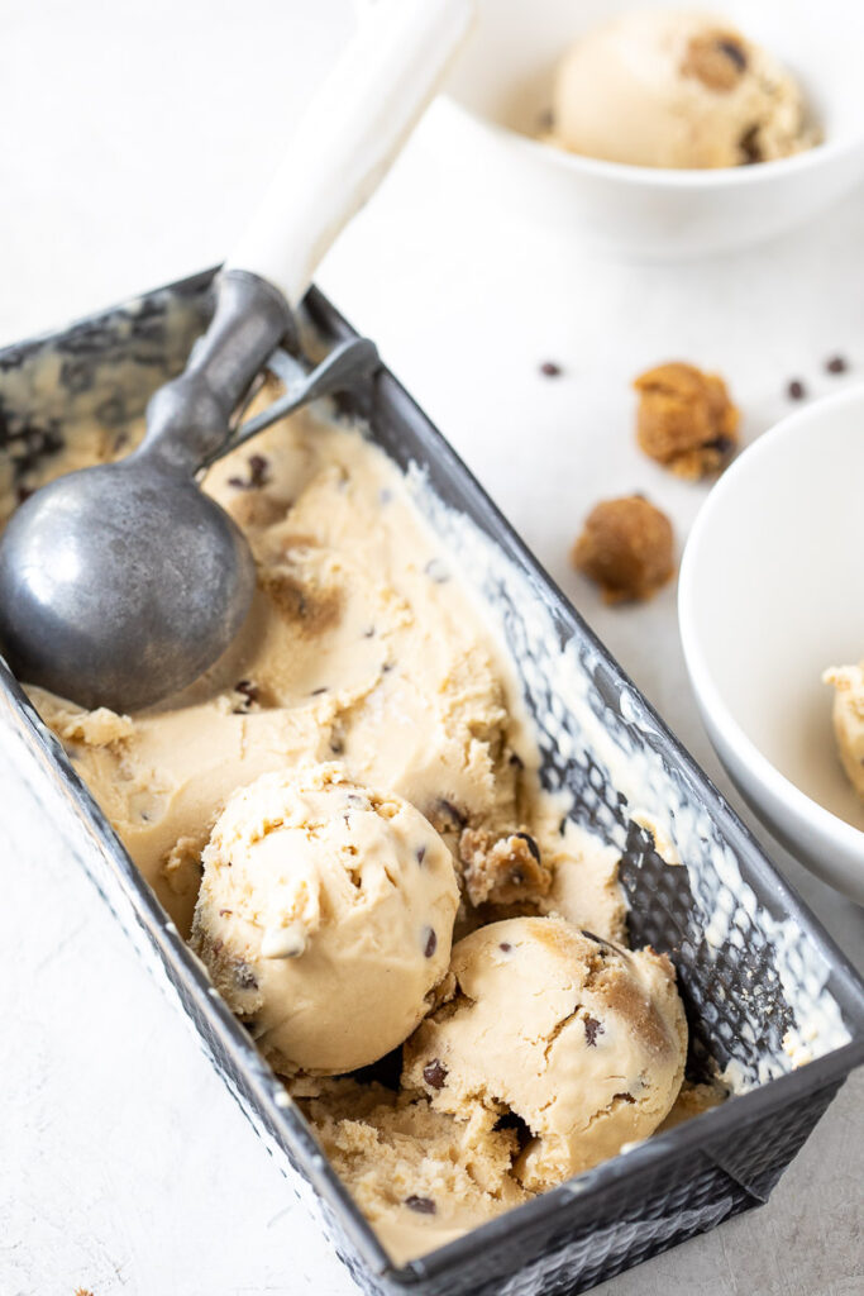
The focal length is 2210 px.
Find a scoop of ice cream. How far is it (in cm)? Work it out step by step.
Position in the image: (325, 918)
Endpoints: (308, 770), (343, 1071)
Span in the image = √((343 - 308)² + (1071 - 770)²) = 303 px
Actual span ≈ 5.7 cm
Depth = focal length × actual span / span in the image = 2210 × 5.7 / 303 = 41.6 cm
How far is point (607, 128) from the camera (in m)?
0.577
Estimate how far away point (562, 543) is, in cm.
54.6
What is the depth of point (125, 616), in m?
0.450
